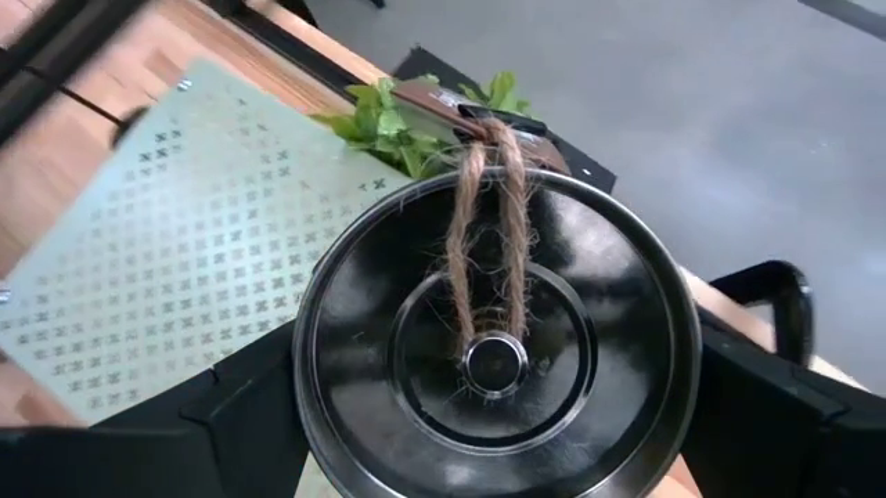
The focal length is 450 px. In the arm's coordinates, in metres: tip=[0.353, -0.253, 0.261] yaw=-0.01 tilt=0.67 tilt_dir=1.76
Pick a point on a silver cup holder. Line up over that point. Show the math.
Silver cup holder: pixel (500, 352)
Spot straight below the gripper: (494, 325)
Gap right in the picture ≈ 0.003 m
Gap up in the picture ≈ -0.008 m
Picture right, in the arm's axes = (cos(yaw), sin(yaw)) = (cos(-0.01), sin(-0.01)) = (1.000, -0.010)
Picture up, in the arm's axes = (-sin(yaw), cos(yaw)) = (0.010, 1.000)
Move = gap right · picture right + gap up · picture up = 0.003 · (1.000, -0.010) + (-0.008) · (0.010, 1.000) = (0.003, -0.008) m
Target = tip + move = (0.353, -0.253) + (0.003, -0.008) = (0.356, -0.261) m
Length of the move = √(0.003² + (-0.008)²) = 0.009 m
Lined up already (within 0.02 m)? 0.009 < 0.02, so yes
